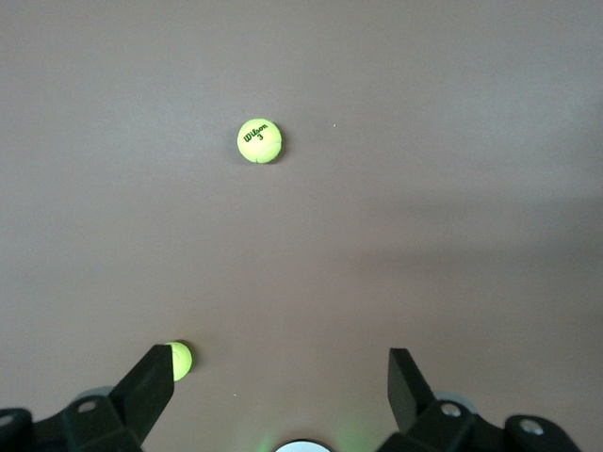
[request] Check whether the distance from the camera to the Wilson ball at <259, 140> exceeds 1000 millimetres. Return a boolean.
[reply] False
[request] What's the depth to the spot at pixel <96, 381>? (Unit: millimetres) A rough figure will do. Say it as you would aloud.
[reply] Six hundred ninety-nine millimetres.
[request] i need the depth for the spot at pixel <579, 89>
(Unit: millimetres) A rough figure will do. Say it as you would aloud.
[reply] Five hundred seventy-eight millimetres.
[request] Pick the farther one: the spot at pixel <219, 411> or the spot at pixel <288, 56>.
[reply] The spot at pixel <219, 411>.
